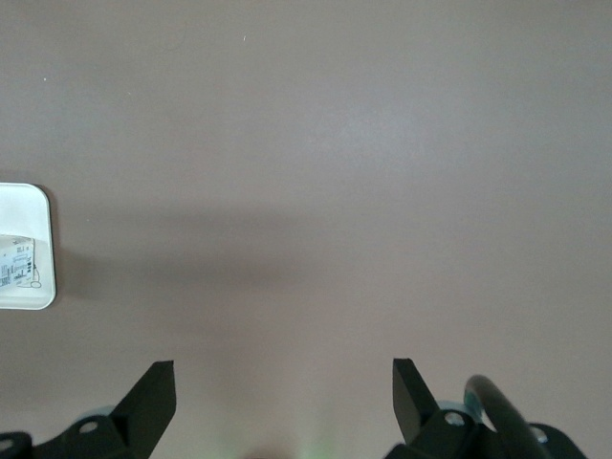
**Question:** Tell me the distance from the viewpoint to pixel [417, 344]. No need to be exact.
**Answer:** Close to 0.65m.

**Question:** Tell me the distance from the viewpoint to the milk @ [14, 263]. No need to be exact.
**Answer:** Close to 0.62m.

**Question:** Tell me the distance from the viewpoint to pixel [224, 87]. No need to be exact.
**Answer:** Close to 0.58m.

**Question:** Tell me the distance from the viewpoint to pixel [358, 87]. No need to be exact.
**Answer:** Close to 0.57m.

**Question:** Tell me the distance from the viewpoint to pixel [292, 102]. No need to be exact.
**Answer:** Close to 0.58m.

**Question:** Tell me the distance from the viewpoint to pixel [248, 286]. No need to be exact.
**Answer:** Close to 0.64m.

